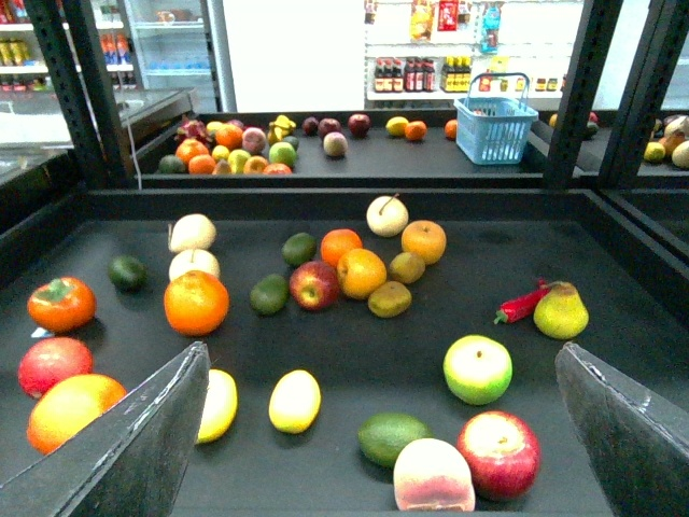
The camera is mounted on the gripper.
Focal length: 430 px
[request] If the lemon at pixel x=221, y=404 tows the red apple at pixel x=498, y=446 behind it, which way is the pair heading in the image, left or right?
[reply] left
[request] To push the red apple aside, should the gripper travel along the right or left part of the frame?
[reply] right
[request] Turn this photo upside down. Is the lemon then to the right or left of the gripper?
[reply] right
